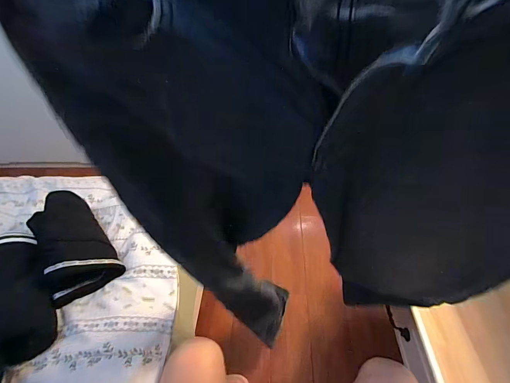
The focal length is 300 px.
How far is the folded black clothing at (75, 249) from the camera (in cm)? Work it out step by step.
Edges: (48, 194), (101, 288)
Physical size ≈ 23.7 cm
Size in pixels = √((101 − 48)² + (288 − 194)²) = 108 px
Depth = focal length × physical size / size in pixels = 300 × 23.7 / 108 = 65.8 cm
